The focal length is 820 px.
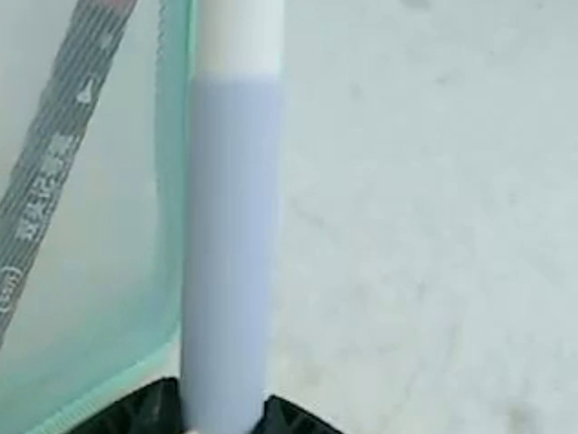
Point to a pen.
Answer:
[237,210]

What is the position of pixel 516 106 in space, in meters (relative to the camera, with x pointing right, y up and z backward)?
(0.086, 0.041, -0.320)

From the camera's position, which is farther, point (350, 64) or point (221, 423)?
point (350, 64)

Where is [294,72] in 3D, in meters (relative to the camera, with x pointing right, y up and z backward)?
(0.002, 0.055, -0.319)

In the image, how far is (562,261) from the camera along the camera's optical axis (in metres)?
0.276

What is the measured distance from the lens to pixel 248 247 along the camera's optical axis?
10.9 centimetres

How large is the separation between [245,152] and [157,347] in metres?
0.137

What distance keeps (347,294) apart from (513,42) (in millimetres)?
146

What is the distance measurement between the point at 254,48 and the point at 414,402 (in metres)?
0.158

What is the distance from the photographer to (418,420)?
234mm

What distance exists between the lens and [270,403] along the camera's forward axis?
0.118 m

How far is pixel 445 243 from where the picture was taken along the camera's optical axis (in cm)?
27.5

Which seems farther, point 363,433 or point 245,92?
point 363,433

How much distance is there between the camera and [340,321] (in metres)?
0.251

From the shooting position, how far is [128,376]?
22.4 centimetres

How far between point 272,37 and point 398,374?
156 mm

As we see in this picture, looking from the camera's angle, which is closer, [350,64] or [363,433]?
[363,433]

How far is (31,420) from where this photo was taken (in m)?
0.212
